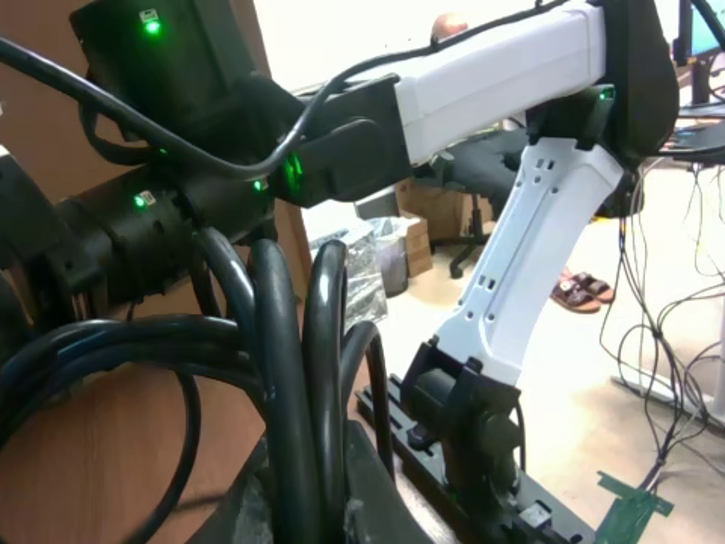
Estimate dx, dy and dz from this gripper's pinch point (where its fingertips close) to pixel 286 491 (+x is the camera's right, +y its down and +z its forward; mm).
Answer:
(-3, -3, -27)

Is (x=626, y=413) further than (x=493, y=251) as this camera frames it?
Yes

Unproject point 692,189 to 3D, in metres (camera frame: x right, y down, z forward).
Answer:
(1.781, -0.446, 2.775)

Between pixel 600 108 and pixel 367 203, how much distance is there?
2295mm

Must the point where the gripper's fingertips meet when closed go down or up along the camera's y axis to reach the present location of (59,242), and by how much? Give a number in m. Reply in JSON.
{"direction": "up", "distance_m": 0.045}

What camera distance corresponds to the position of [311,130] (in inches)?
9.89

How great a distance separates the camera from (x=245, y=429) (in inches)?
24.96

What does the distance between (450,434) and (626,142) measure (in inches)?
10.07

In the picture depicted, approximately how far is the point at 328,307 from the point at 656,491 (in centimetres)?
163.3

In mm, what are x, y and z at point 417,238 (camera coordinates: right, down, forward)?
(282, -178, 2594)

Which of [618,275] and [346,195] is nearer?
[346,195]

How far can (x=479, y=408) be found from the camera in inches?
15.35

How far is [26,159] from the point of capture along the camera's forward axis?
0.664 m

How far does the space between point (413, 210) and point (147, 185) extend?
259.4 centimetres

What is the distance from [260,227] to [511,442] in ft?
0.914

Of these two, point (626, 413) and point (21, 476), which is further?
point (626, 413)

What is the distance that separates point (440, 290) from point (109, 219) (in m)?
2.337

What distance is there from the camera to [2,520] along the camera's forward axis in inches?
22.12

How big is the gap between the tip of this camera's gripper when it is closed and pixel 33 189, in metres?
0.154

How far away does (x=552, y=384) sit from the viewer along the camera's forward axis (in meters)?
1.808

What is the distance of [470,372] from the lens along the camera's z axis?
1.280 ft

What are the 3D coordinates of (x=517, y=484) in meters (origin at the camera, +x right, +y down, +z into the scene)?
(0.138, 0.191, 0.450)

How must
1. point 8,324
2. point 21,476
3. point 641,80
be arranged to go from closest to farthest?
point 8,324 < point 641,80 < point 21,476

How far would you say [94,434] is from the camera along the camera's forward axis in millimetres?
680

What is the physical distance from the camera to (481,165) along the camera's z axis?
222.8 cm

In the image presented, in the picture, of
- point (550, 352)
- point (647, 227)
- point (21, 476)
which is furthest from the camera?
point (647, 227)

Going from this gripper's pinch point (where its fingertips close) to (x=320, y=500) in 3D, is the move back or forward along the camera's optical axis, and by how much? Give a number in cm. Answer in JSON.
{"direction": "back", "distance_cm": 2.4}
